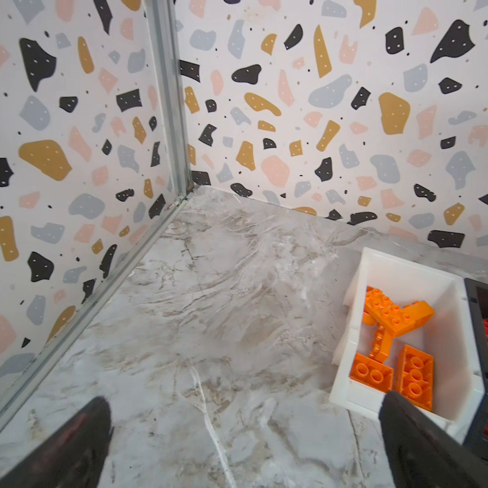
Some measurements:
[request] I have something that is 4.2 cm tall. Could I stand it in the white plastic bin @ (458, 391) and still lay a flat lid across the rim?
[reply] Yes
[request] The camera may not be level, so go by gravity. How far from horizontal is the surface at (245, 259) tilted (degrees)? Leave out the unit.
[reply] 0
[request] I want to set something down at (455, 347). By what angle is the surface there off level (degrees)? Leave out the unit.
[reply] 90
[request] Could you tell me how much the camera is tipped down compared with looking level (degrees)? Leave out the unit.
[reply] 43
